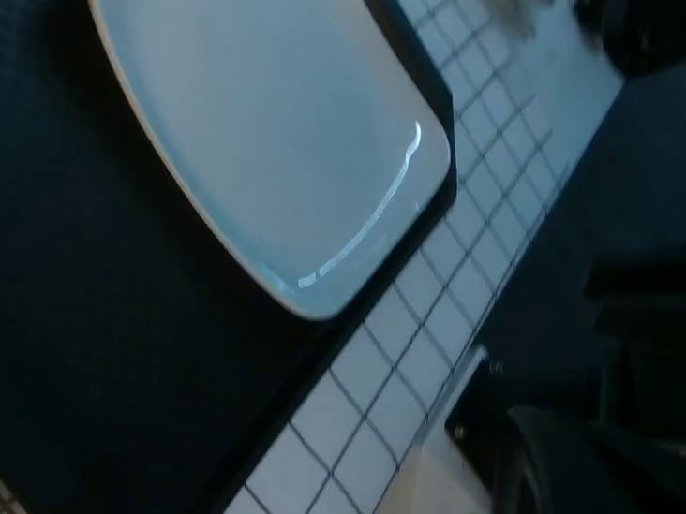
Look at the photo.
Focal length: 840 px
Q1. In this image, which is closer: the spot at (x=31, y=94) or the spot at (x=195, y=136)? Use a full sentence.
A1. Comparing the spot at (x=31, y=94) with the spot at (x=195, y=136), the nearer to the camera is the spot at (x=31, y=94).

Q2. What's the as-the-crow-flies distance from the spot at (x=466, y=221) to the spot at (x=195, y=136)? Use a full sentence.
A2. Measured in 3D, the distance from the spot at (x=466, y=221) to the spot at (x=195, y=136) is 26.0 centimetres.

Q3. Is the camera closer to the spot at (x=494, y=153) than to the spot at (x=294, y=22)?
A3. no

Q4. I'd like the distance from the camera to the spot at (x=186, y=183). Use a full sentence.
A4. The estimated depth of the spot at (x=186, y=183) from the camera is 41.4 centimetres.

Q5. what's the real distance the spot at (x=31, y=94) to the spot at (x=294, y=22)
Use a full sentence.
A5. distance from the spot at (x=31, y=94) to the spot at (x=294, y=22) is roughly 21.3 centimetres

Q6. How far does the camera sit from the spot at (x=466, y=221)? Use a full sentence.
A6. From the look of it, the spot at (x=466, y=221) is 63.9 centimetres from the camera.

